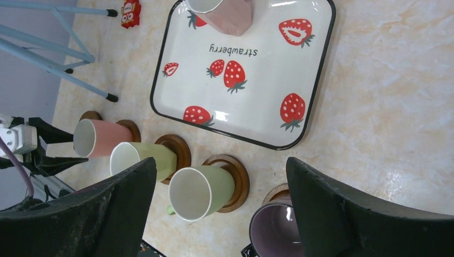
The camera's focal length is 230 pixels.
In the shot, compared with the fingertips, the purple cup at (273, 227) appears lower.
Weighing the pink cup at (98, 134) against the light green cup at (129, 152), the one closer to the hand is the light green cup.
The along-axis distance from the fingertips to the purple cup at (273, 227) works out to 4.1 cm.
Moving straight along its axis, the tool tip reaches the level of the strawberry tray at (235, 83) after 27.8 cm.
